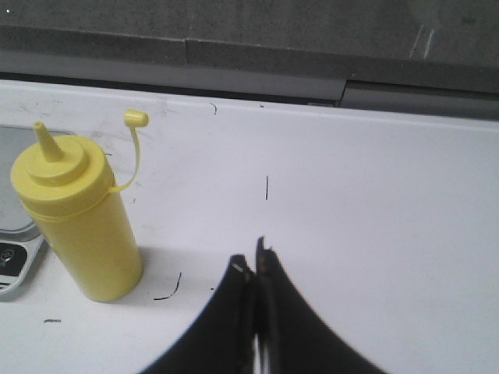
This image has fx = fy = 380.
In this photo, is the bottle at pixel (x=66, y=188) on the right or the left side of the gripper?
left
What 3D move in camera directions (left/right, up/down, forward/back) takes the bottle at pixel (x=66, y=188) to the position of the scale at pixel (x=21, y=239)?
10.5 centimeters to the left, then 5.2 centimeters down, then 12.8 centimeters forward
